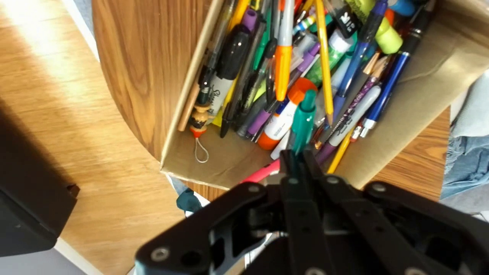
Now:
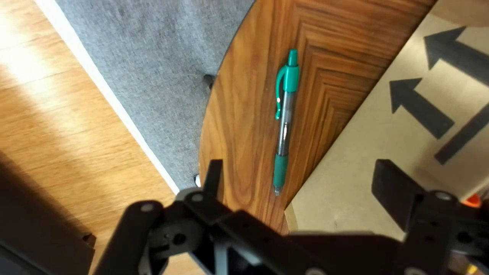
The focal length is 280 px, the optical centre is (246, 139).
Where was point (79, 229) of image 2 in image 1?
[64, 178]
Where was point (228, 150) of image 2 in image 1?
[118, 31]
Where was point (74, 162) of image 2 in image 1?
[63, 110]
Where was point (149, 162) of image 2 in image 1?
hidden
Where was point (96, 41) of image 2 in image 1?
out of view
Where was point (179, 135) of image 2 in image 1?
hidden
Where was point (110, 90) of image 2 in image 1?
[87, 29]
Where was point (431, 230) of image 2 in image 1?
on the gripper
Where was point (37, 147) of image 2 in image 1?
[28, 91]
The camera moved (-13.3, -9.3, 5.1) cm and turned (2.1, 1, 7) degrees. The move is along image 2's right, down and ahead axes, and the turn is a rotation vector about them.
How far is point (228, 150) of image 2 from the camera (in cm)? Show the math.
Match in image 1: (118, 31)
Lens distortion: small
Without the rotation = (118, 31) rotated by (-2.1, -1, -7) degrees = (102, 58)
Parallax in x = 102 - 228 = -126 px
Pixels from centre = 102 - 246 = -144 px
Depth = (focal length × move right - pixels from centre × move ahead) / parallax = (280 × (-13.3) - (-144) × 5.1) / (-126) = (-3724 - (-734.4)) / (-126) = -2989.6 / (-126) = 23.7 cm
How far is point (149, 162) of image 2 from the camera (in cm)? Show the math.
Match in image 1: hidden, so can't triangulate
Estimated depth ≈ 145.8 cm
